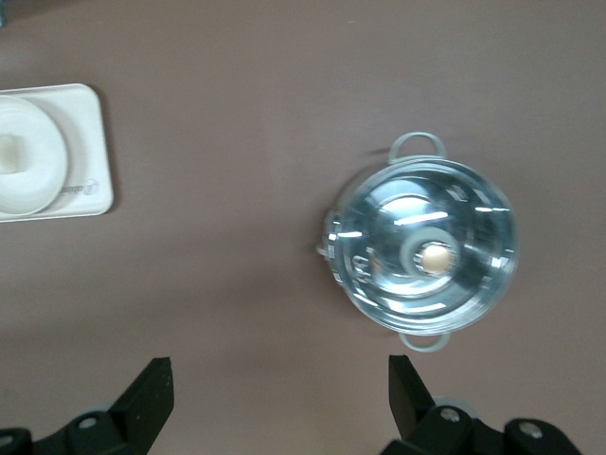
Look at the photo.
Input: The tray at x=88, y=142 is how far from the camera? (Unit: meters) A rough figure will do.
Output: Maybe 0.62 meters.
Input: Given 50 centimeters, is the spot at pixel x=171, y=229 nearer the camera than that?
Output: No.
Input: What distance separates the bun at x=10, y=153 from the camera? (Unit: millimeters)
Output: I'd say 626 millimeters.
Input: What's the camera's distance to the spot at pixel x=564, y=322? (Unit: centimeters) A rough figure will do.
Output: 62 centimeters from the camera.
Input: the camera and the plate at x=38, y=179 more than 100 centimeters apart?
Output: No.
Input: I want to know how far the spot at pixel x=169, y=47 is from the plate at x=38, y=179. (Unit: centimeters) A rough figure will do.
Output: They're about 33 centimeters apart.
